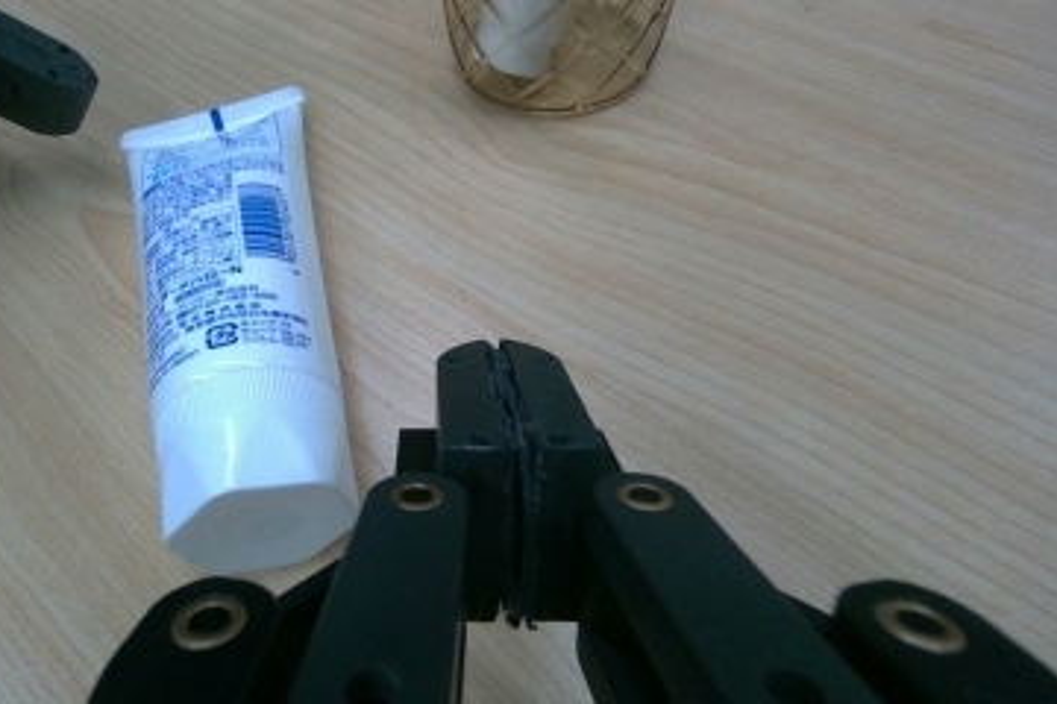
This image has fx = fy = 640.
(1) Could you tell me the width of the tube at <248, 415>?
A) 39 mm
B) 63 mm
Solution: A) 39 mm
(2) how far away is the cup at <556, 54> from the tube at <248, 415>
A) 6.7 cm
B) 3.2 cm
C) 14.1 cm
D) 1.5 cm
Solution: C) 14.1 cm
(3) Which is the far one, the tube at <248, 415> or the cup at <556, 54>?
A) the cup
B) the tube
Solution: A) the cup
